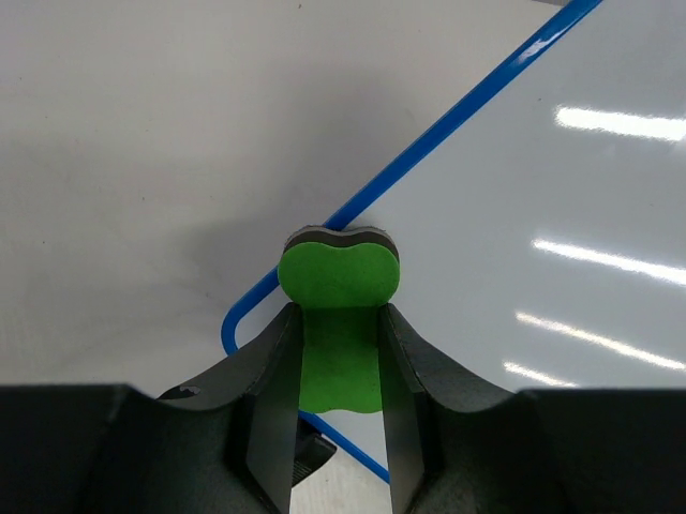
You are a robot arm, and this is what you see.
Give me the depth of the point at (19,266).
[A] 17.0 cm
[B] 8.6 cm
A
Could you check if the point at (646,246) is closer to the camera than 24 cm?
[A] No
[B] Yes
B
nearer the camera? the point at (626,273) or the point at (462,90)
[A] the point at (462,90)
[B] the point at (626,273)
B
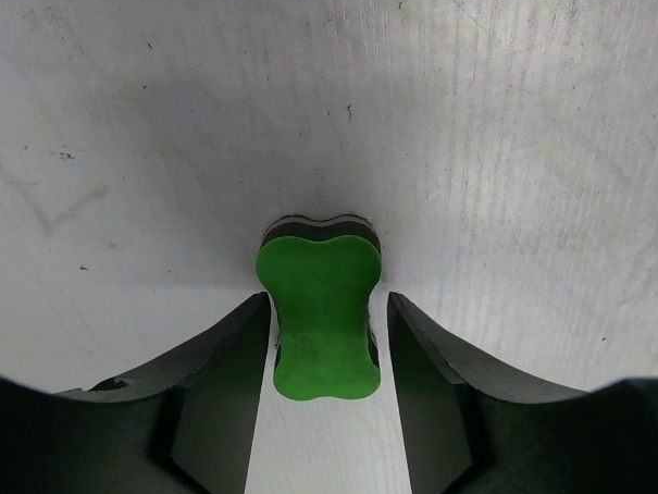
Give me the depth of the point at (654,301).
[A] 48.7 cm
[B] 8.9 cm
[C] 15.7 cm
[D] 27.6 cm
C
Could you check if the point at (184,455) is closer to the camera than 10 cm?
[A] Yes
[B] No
A
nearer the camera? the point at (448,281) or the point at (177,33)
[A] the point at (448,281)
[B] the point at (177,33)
B
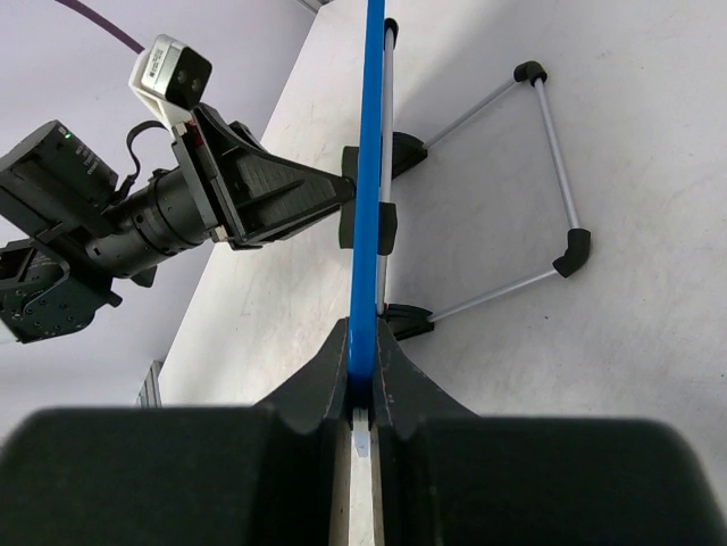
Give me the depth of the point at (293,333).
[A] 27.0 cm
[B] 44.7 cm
B
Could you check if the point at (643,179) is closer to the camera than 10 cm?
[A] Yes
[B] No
B
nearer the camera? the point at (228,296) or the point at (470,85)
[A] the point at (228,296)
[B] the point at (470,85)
B
